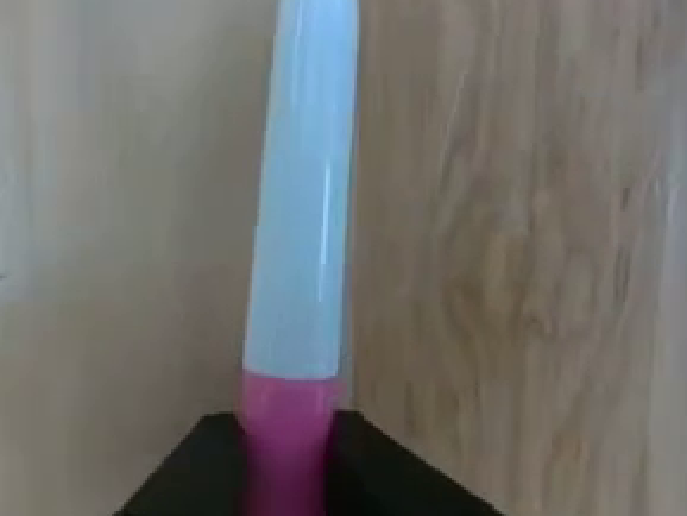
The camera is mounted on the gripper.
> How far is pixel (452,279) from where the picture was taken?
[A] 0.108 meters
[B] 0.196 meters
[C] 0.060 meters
[A] 0.108 meters
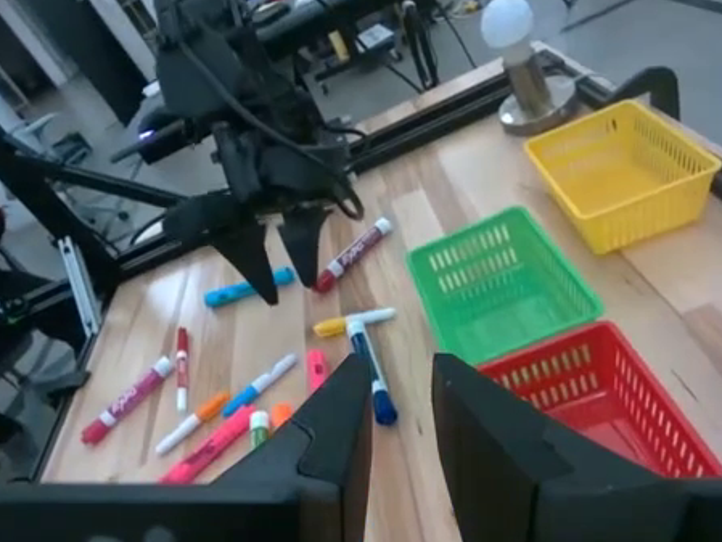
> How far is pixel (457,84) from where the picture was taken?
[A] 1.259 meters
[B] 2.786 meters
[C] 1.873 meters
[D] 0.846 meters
[D] 0.846 meters
